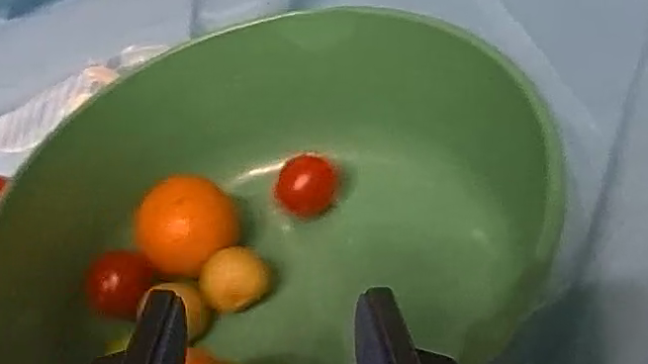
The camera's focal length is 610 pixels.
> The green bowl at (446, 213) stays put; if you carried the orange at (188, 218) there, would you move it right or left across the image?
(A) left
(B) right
(B)
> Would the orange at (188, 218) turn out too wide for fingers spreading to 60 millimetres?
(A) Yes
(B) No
(B)
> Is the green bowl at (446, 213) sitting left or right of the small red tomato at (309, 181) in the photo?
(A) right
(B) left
(A)
